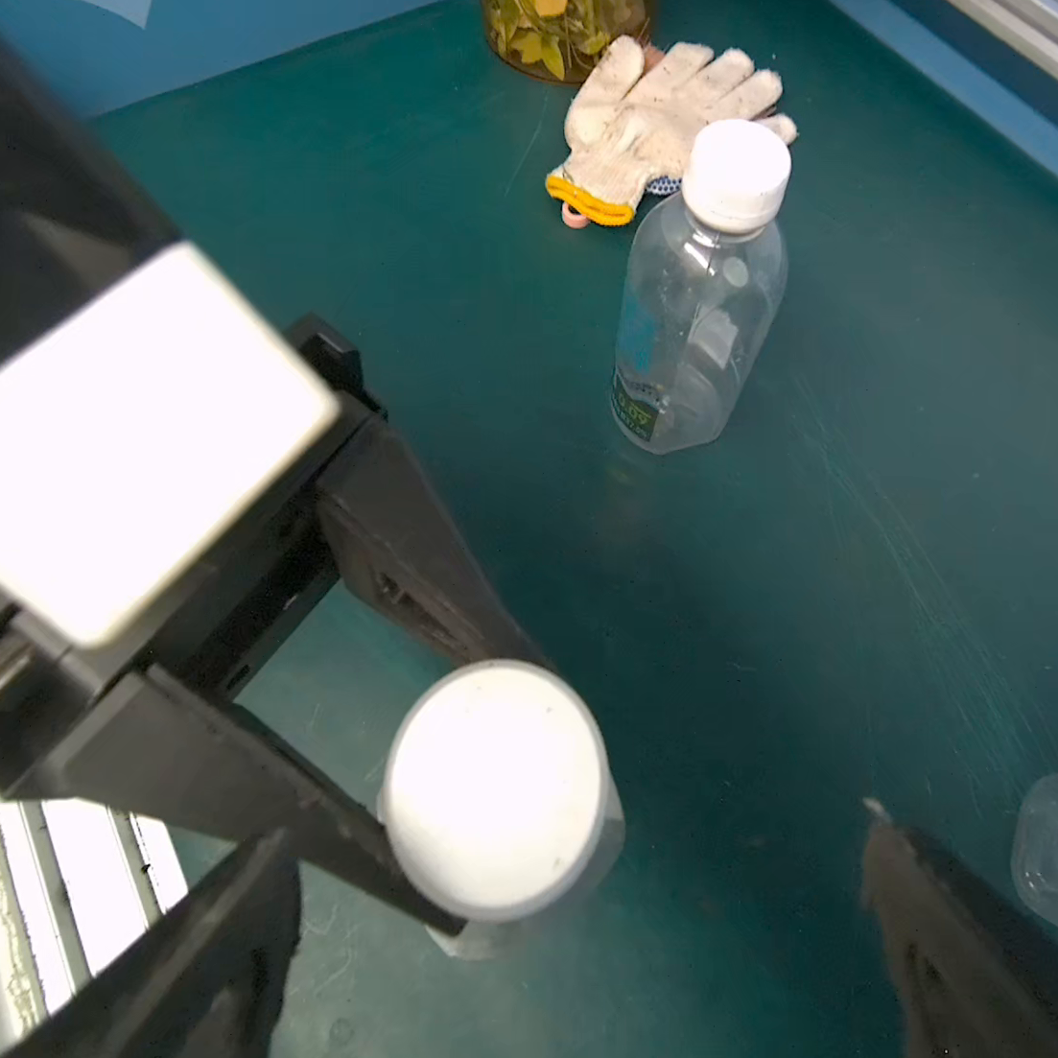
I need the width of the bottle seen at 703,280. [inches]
2.7 inches or so.

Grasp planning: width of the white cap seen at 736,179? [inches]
1.5 inches

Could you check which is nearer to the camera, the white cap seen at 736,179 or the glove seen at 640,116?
The white cap, by the look of it.

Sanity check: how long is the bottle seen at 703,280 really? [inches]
6.1 inches end to end.

